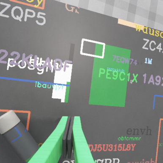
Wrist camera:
estimated depth of the spot at pixel column 155, row 114: 0.14 metres
the spot at pixel column 100, row 39 distance from lens: 0.13 metres
3D dist the spot at pixel column 89, row 78 to the spot at pixel column 160, row 54: 0.09 metres
range to the spot at pixel column 143, row 30: 0.14 metres
depth at the spot at pixel column 89, row 78: 0.12 metres
the spot at pixel column 160, row 54 z distance from camera: 0.14 metres
